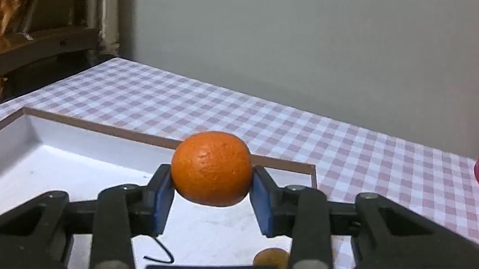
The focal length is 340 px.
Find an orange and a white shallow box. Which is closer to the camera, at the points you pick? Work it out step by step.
Orange: pixel (211, 169), depth ≈ 13.1 cm
White shallow box: pixel (35, 152), depth ≈ 35.4 cm
Compare the depths: 13.1 < 35.4
Closer to the camera: orange
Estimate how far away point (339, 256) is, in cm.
24.4
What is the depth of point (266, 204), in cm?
10.6
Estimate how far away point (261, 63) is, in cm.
58.5
